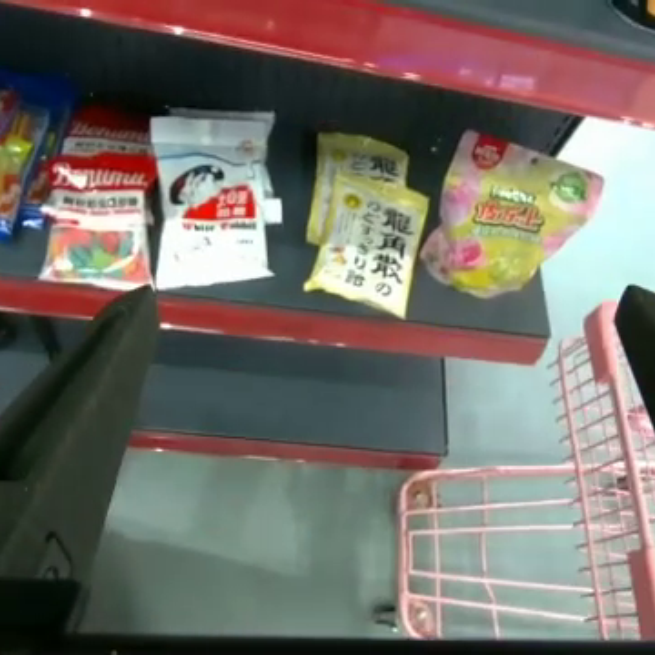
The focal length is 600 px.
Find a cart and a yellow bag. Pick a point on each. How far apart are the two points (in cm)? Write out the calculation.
Cart: at (548, 554), depth ≈ 115.7 cm
Yellow bag: at (362, 272), depth ≈ 75.2 cm
Difference in the image plane ≈ 62.6 cm
Depth difference = 115.7 - 75.2 = 40.5 cm
Total distance = √(difference in the image plane² + depth difference²) = √(62.6² + 40.5²) = 74.6 cm
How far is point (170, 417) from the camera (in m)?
1.053
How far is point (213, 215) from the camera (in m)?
0.725
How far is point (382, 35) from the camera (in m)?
0.373
